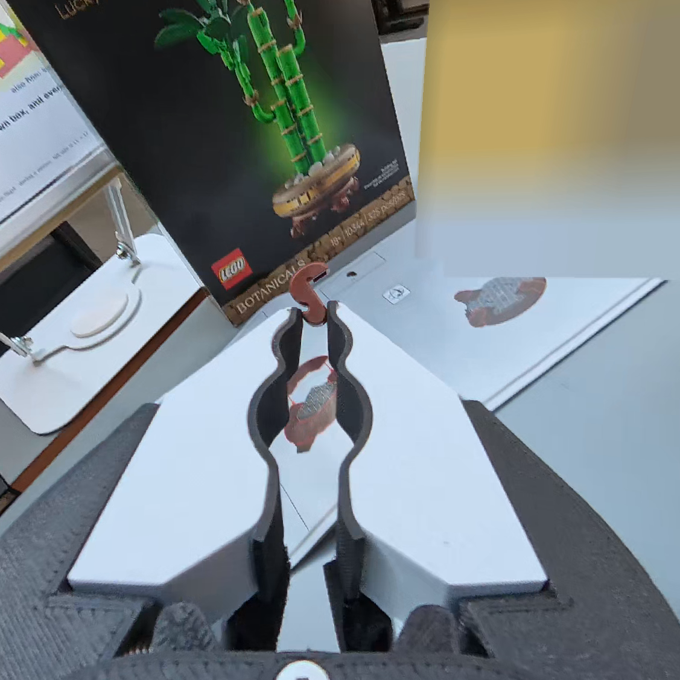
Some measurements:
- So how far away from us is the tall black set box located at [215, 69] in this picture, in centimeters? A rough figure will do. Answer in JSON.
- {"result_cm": 29}
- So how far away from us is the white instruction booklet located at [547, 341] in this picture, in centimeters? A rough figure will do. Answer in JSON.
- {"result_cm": 29}
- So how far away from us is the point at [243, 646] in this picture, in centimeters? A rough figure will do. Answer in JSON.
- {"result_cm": 23}
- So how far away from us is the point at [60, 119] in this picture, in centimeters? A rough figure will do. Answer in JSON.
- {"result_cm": 33}
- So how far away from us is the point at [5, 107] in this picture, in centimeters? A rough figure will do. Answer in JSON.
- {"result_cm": 31}
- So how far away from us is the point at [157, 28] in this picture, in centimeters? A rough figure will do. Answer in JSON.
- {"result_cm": 26}
